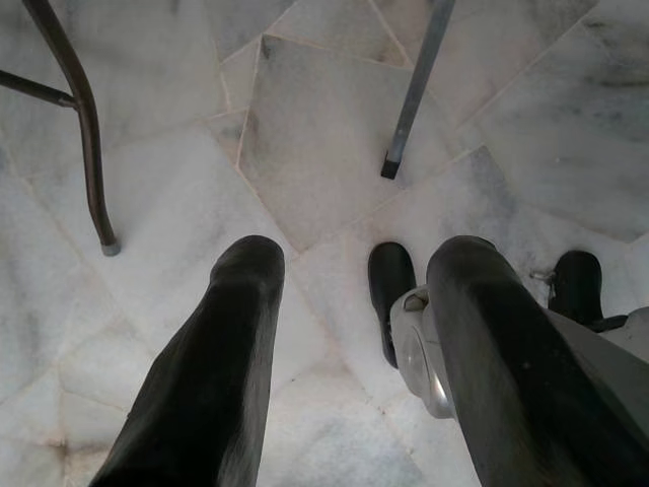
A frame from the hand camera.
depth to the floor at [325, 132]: 0.612 meters.
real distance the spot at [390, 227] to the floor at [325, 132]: 0.175 meters.
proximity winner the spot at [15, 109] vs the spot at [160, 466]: The spot at [160, 466].
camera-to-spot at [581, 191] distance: 0.607 meters.
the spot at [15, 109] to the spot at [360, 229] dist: 0.564 meters.
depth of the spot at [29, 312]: 0.637 meters.
